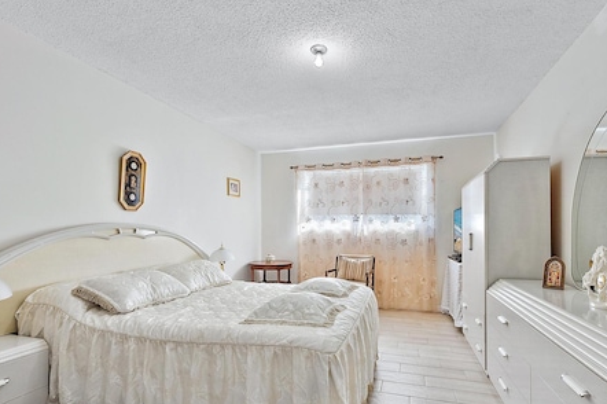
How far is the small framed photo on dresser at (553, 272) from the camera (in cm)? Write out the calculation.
Edges: (555, 256), (553, 289)
True span ≈ 22.5 cm
Span in pixels = √((555 - 553)² + (289 - 256)²) = 33 px
Focal length ≈ 320 px
Distance = focal length × true span / span in pixels = 320 × 22.5 / 33 = 218.2 cm
